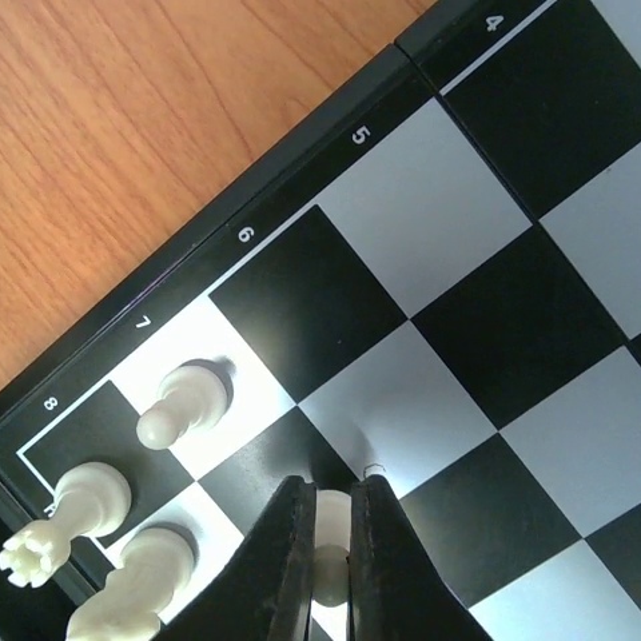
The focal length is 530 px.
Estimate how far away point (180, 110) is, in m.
0.12
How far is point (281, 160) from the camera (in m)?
0.11
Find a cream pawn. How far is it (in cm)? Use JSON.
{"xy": [331, 537], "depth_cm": 9.5}
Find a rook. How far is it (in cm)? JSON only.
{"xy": [63, 516], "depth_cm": 11.1}
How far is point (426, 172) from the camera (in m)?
0.11
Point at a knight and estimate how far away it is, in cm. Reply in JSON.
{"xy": [131, 594], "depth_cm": 10.9}
